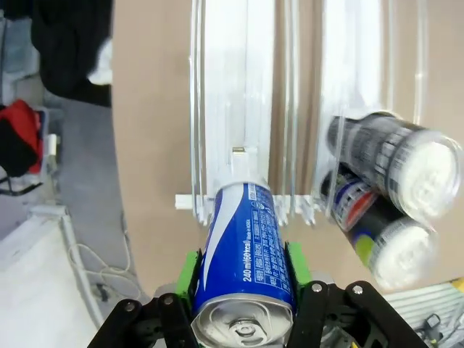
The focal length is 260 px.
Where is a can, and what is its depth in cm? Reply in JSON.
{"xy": [243, 304], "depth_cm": 10.1}
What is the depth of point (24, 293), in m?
0.922
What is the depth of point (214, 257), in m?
0.123
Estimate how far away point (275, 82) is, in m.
0.240
